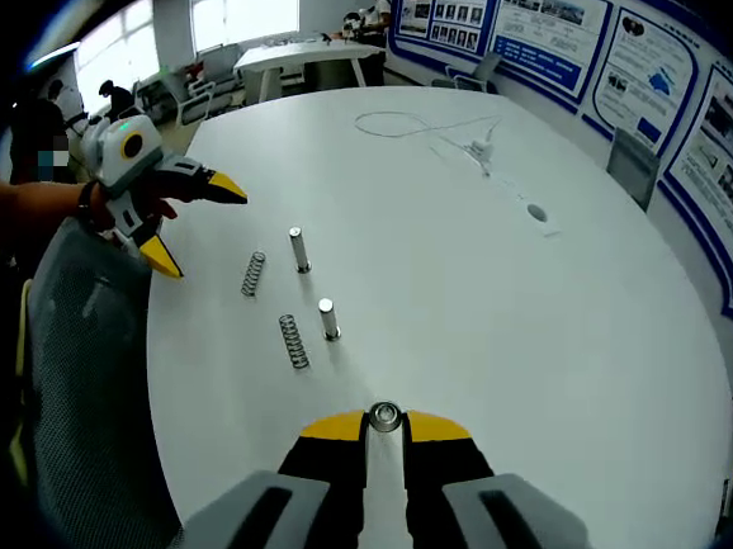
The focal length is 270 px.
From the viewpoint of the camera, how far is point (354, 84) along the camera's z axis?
7.275 ft

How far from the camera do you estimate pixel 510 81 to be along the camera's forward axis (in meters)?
1.745

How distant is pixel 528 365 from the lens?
23.1cm

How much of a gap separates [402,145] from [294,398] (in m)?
0.463

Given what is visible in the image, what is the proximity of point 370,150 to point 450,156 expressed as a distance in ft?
0.497

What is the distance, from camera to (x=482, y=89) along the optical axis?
1.879 meters

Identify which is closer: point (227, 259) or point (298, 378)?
point (298, 378)

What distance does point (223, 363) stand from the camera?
22.8 centimetres

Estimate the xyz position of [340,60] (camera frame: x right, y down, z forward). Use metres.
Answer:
(-0.313, -2.187, 2.074)

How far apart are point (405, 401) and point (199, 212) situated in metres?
0.390

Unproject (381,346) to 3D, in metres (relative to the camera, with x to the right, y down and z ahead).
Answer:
(0.013, 0.068, 0.245)

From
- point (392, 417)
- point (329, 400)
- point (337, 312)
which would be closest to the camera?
point (392, 417)

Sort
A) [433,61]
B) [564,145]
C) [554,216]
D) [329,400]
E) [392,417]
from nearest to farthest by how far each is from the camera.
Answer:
[392,417]
[329,400]
[554,216]
[564,145]
[433,61]

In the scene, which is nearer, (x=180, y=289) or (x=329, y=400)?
(x=329, y=400)

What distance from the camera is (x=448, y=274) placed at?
0.296 meters

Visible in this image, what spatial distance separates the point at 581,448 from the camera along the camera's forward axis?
0.557ft

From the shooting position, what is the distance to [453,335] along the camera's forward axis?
0.253 meters

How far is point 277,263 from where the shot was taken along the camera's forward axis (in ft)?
0.983

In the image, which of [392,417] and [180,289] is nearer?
[392,417]

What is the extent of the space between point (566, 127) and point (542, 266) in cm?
211.6

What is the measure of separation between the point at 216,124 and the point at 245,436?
746 millimetres

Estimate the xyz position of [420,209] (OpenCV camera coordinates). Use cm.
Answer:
(7.4, -9.0, 35.9)

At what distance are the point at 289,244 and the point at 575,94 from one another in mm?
2324
